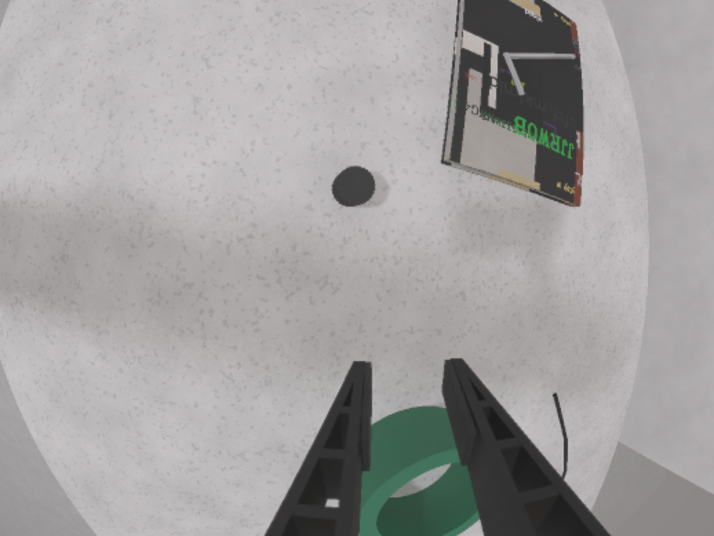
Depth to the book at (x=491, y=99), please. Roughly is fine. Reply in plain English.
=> Estimated at 17 cm.
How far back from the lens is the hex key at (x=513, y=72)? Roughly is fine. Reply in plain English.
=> 16 cm or so.
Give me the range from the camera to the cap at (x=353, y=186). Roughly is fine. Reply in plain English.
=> 15 cm or so.
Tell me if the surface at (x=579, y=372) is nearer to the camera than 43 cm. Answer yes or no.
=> yes
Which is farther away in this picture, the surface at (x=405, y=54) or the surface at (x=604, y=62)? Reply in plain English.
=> The surface at (x=604, y=62) is deeper.
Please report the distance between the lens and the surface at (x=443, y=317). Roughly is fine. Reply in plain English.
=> About 19 cm from the camera.
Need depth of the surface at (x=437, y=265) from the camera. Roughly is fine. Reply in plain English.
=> That's 18 cm.
